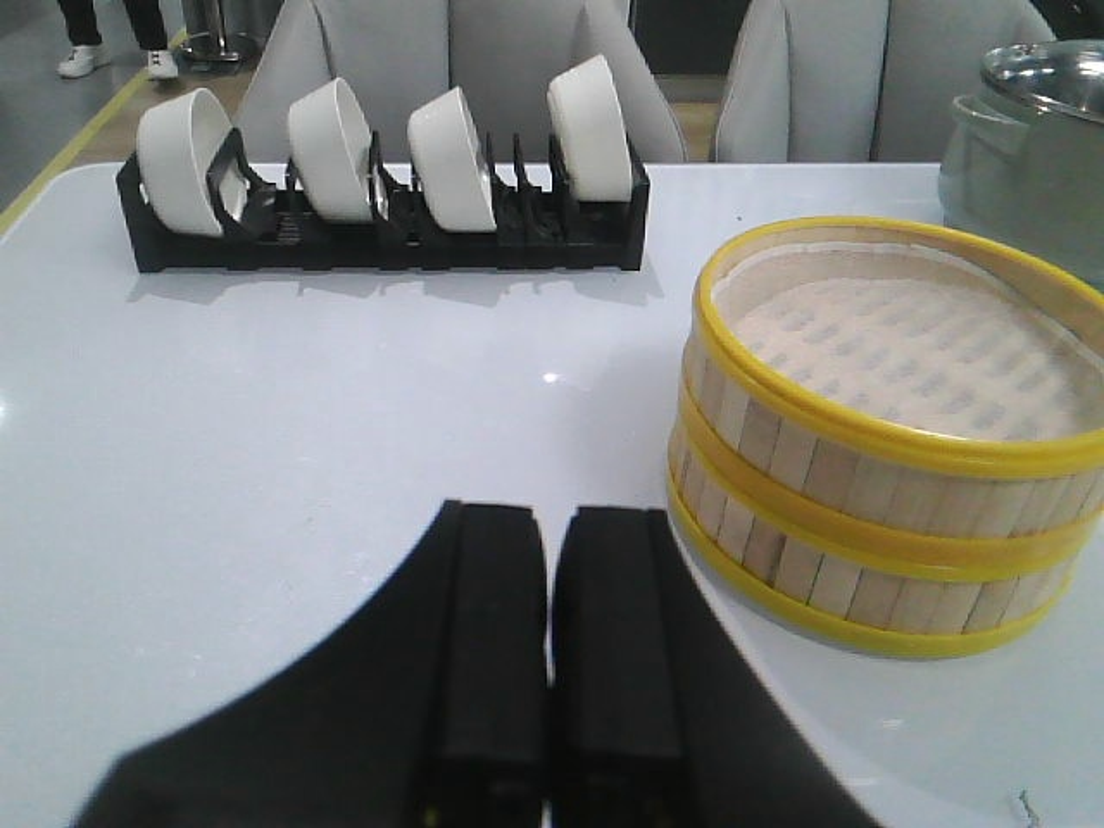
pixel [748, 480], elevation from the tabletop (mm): 69
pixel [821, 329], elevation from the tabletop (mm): 102
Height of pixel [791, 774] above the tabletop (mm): 275
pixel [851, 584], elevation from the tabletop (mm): 40
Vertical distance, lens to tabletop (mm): 340
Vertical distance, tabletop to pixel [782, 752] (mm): 274
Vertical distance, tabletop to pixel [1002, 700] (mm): 0
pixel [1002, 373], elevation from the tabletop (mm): 95
